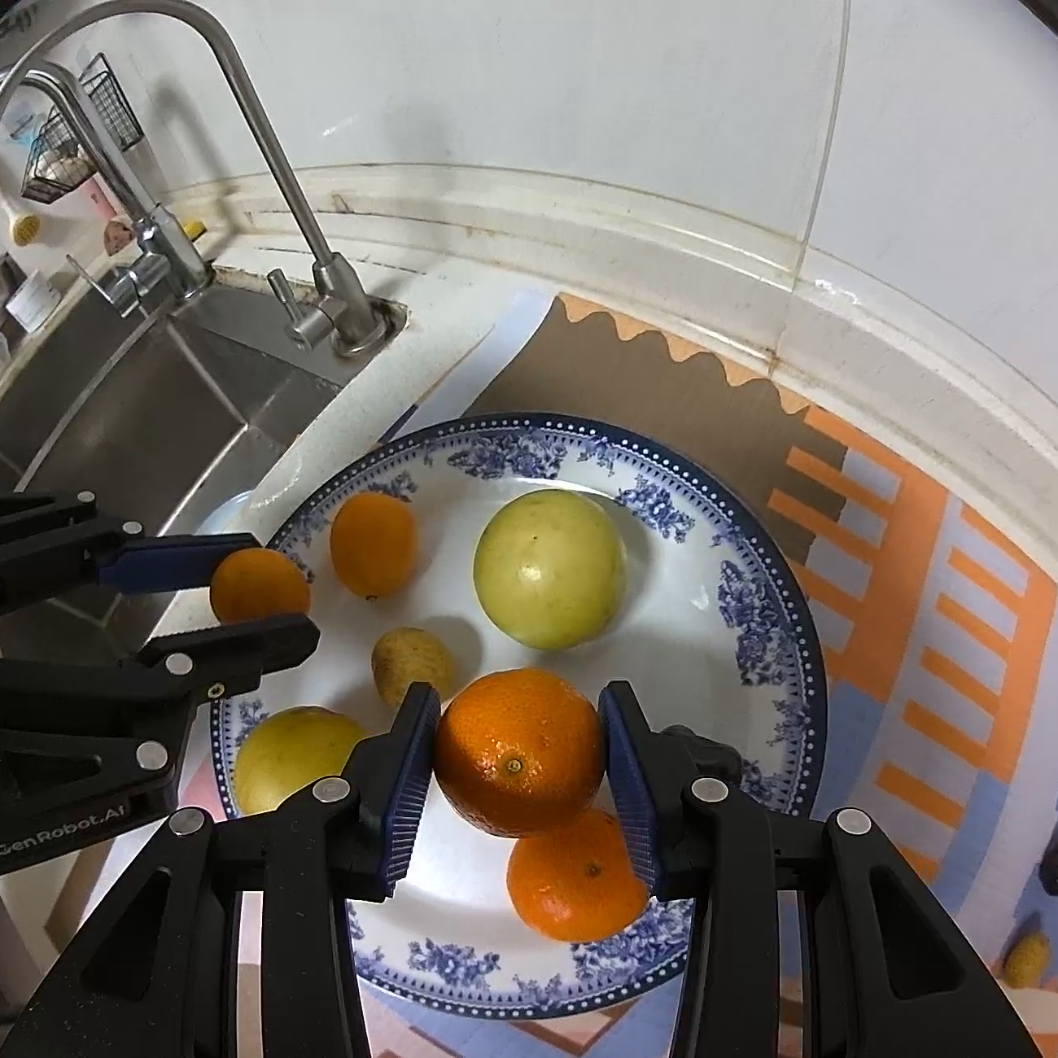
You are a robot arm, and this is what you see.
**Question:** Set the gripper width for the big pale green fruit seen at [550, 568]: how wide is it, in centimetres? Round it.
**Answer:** about 5 cm

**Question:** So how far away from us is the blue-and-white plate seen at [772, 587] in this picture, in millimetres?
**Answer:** about 153 mm

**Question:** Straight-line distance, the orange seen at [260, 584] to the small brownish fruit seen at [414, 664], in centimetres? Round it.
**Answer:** about 5 cm

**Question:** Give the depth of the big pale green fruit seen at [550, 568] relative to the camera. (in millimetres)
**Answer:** about 137 mm

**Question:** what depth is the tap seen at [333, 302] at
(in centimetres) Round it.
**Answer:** about 24 cm

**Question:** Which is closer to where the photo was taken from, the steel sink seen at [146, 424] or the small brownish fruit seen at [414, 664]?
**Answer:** the small brownish fruit

